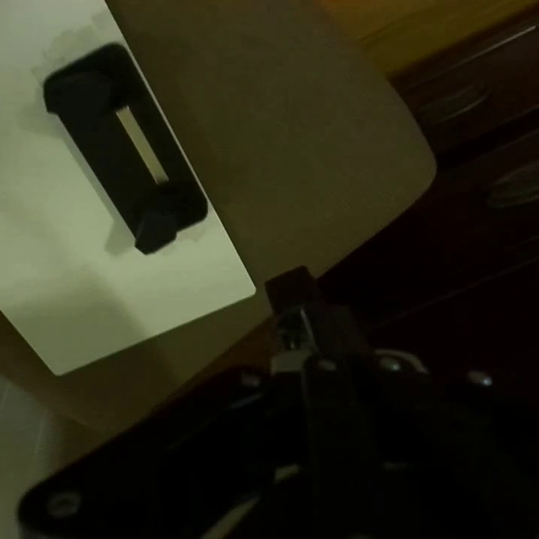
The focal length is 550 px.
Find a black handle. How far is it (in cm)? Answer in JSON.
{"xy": [97, 87], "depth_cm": 34.8}
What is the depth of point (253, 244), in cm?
44.2
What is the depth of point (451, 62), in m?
0.720
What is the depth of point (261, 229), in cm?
43.6
